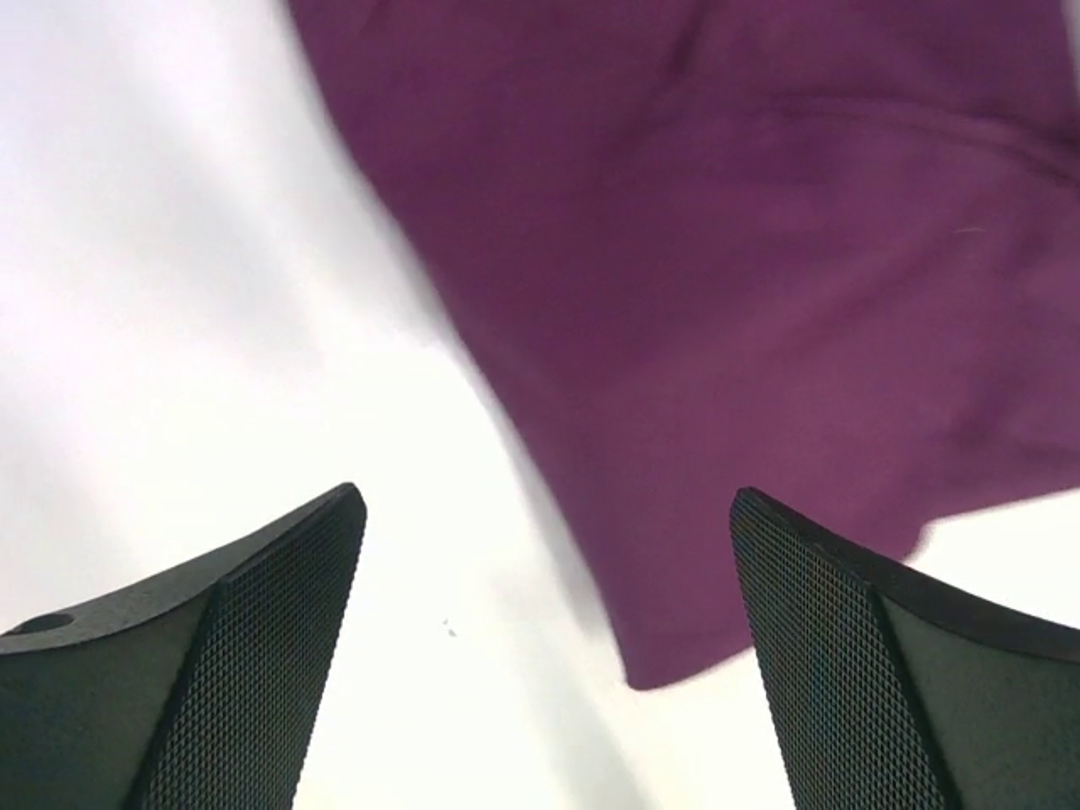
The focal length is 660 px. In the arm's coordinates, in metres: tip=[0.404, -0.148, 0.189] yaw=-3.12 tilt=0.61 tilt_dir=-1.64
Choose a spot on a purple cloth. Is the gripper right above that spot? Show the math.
Purple cloth: at (755, 243)
Spot straight below the gripper: (530, 373)
Error right in the picture ≈ 0.092 m
Error up in the picture ≈ 0.056 m
Picture right, in the arm's axes = (cos(yaw), sin(yaw)) = (cos(-3.12), sin(-3.12)) = (-1.000, -0.022)
Picture up, in the arm's axes = (-sin(yaw), cos(yaw)) = (0.022, -1.000)
Move = error right * picture right + error up * picture up = 0.092 * (-1.000, -0.022) + 0.056 * (0.022, -1.000) = (-0.091, -0.058) m
Target = tip + move = (0.404, -0.148) + (-0.091, -0.058) = (0.313, -0.206) m
Length of the move = sqrt((-0.091)^2 + (-0.058)^2) = 0.108 m
Lined up (within 0.02 m)? 0.108 >= 0.02, so no
